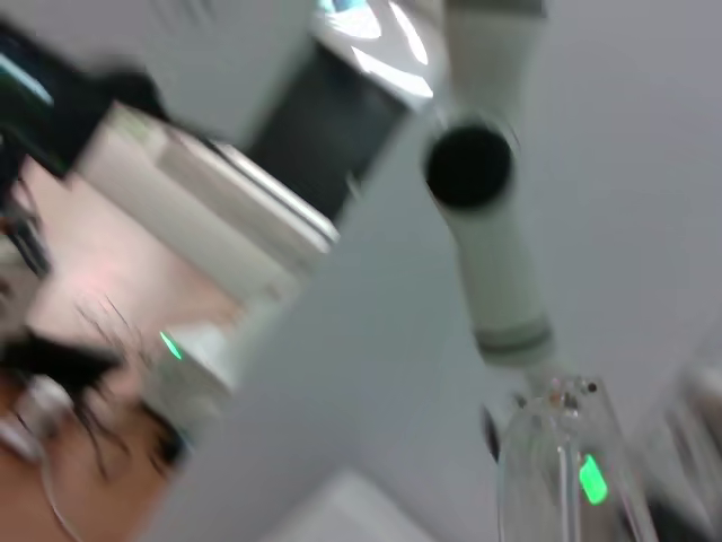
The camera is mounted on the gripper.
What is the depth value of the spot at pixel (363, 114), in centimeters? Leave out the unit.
381.3
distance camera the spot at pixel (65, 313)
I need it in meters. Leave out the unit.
2.271
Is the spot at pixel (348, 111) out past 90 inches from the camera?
Yes.
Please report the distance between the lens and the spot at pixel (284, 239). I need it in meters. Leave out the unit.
4.010
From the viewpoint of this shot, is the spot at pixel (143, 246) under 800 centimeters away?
Yes.
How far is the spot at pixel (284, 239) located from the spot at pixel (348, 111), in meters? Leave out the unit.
0.825
